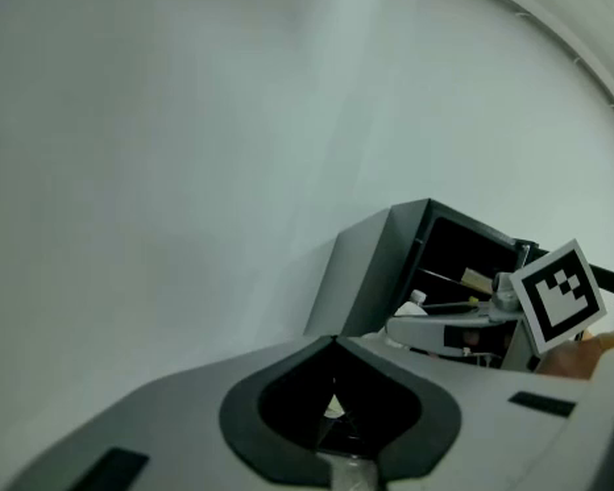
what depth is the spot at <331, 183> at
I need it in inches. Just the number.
28.2
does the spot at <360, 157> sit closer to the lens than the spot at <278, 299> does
yes
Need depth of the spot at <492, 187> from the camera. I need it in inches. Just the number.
25.9
